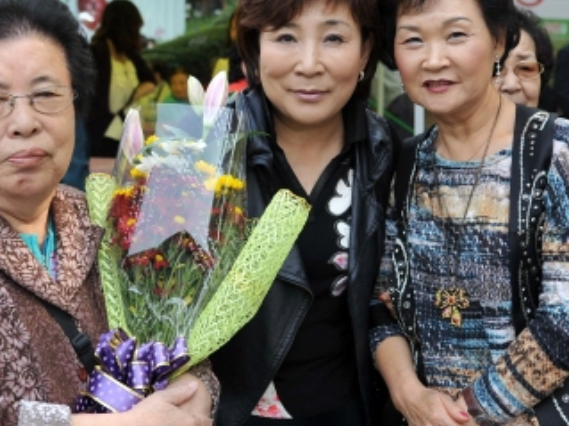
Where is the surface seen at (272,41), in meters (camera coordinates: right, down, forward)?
(-0.03, -0.41, 2.21)

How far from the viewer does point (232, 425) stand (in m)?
2.19

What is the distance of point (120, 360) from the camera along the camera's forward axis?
5.49 ft

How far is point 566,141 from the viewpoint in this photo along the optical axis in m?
2.00

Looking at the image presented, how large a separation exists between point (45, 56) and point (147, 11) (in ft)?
49.8

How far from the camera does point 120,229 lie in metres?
1.81

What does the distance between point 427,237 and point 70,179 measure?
13.8 ft

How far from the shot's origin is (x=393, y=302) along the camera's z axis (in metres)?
2.24

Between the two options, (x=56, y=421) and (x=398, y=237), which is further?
(x=398, y=237)

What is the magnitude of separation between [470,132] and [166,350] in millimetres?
857

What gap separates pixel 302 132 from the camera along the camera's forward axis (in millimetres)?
2349

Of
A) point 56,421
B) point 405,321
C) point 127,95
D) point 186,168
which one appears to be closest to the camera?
point 56,421

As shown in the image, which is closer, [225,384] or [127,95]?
[225,384]

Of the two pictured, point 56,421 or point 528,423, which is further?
point 528,423

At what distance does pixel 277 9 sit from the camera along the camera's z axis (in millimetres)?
2168

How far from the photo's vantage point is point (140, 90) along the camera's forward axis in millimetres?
6306

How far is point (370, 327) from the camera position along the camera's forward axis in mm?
2281

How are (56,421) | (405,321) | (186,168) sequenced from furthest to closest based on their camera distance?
(405,321) → (186,168) → (56,421)

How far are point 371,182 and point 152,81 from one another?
447 cm

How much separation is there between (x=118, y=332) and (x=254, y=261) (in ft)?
0.97

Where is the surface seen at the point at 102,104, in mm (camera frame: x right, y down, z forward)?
(-1213, -725, 6172)

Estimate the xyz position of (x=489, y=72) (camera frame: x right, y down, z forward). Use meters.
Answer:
(0.45, -0.31, 2.07)

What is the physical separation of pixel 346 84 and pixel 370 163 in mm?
221
